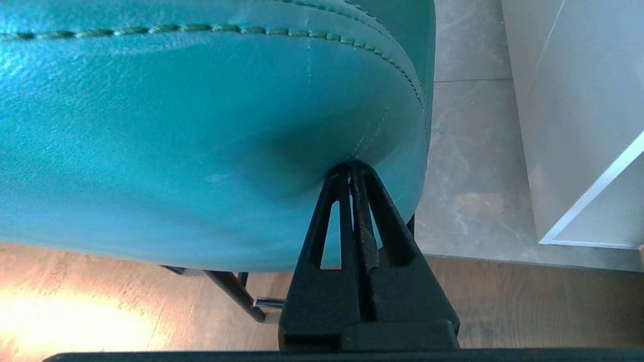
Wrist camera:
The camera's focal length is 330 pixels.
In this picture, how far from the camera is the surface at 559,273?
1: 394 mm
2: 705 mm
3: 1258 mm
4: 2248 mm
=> 2: 705 mm
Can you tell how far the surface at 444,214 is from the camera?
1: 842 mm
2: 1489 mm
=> 1: 842 mm
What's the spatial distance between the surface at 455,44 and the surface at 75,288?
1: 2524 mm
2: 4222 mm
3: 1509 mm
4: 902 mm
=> 3: 1509 mm
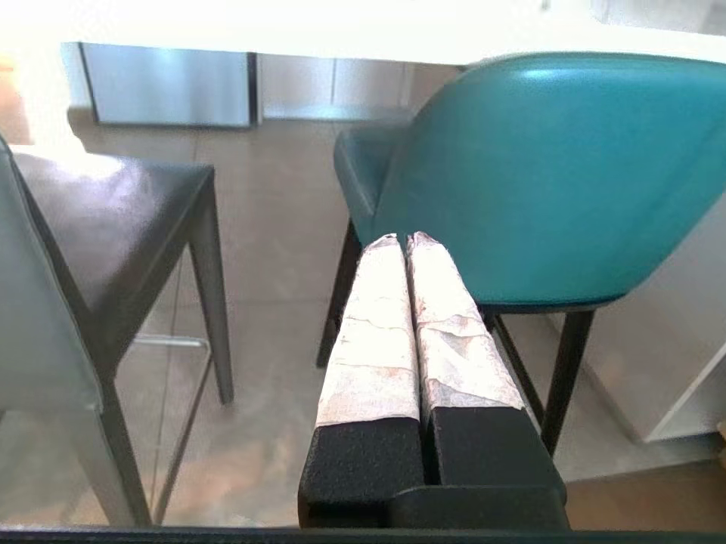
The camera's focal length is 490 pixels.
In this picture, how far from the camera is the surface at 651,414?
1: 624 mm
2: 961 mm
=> 2: 961 mm
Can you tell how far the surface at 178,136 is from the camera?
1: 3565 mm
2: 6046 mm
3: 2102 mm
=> 3: 2102 mm
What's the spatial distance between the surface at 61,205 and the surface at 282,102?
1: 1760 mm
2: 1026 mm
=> 1: 1760 mm
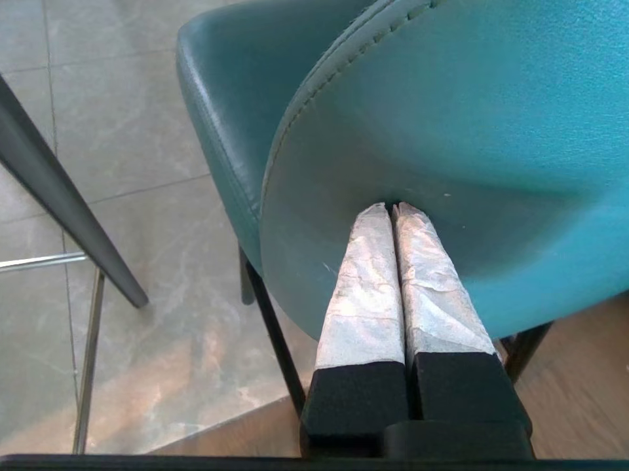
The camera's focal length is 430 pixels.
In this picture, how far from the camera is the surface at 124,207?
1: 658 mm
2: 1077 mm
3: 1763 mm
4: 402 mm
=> 2: 1077 mm
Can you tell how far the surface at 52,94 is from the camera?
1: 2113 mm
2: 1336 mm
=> 2: 1336 mm
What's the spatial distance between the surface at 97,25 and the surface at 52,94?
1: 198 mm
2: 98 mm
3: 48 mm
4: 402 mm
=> 4: 402 mm
